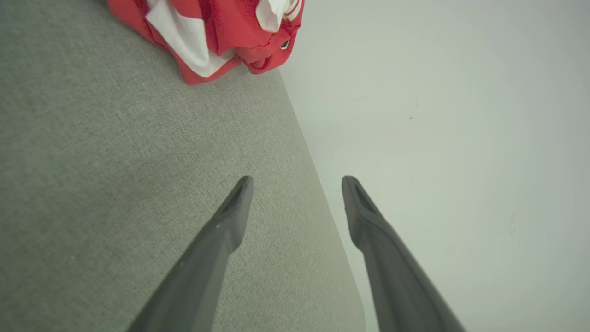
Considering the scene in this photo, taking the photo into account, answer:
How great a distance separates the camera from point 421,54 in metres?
0.486

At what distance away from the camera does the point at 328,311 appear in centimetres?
33.9

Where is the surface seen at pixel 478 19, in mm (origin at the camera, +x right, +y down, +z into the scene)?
(380, -288, 438)

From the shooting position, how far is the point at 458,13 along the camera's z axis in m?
0.440

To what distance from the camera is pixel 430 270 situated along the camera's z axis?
2.476ft

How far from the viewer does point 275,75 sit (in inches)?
13.81

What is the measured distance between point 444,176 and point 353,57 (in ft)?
1.319

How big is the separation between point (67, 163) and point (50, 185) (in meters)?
0.012

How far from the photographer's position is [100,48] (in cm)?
11.8

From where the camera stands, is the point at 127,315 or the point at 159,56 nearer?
the point at 127,315

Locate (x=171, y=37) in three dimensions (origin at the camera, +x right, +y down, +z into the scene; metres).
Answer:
(-0.074, -0.075, 0.135)

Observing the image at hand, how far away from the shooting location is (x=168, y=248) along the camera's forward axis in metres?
0.135

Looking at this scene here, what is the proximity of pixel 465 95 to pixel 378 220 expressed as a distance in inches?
23.26

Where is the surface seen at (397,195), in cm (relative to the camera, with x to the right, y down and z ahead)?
(30.7, 10.5, 65.6)

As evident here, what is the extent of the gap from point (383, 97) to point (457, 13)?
0.216 metres

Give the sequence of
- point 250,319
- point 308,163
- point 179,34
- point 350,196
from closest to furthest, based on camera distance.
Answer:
point 350,196, point 179,34, point 250,319, point 308,163

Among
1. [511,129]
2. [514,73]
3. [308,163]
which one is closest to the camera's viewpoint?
[308,163]

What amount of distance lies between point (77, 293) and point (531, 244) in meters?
1.002

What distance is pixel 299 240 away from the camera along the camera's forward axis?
291mm

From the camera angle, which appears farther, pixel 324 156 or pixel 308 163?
pixel 324 156

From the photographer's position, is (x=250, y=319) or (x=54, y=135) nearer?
(x=54, y=135)

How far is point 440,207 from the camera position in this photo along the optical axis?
64.6 centimetres

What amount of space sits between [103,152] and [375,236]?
0.134 metres
